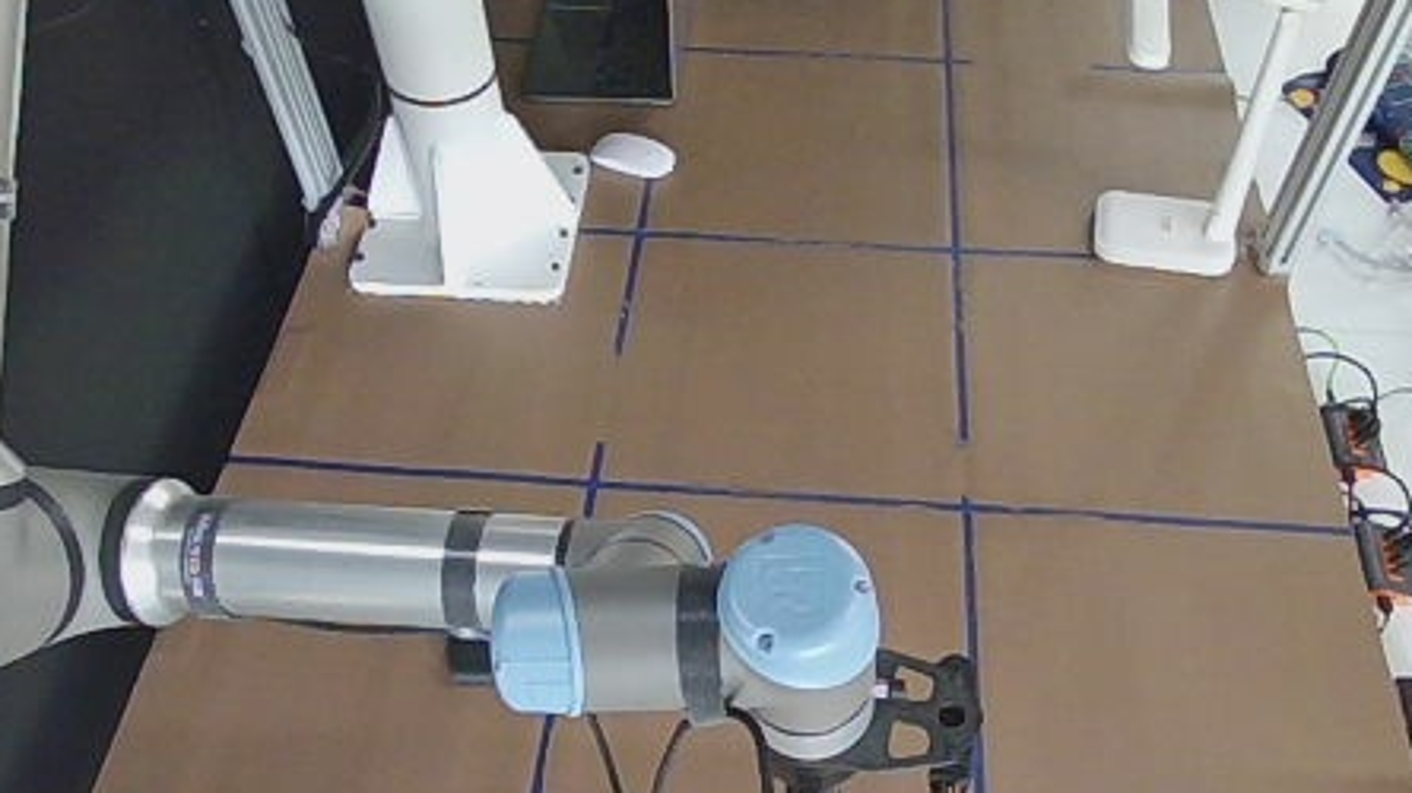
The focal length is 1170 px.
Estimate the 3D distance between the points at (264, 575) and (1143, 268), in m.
1.124
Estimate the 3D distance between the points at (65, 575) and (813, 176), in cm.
111.2
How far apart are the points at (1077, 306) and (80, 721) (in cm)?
119.2
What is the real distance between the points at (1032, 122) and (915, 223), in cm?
28.1
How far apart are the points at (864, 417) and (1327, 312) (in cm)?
70.3
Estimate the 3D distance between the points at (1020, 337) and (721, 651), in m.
0.923
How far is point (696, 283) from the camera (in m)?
1.431
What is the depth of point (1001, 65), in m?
1.698
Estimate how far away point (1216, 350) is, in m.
1.366
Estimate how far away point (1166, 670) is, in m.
1.130
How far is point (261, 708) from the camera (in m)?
1.103
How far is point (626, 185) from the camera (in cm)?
153.2
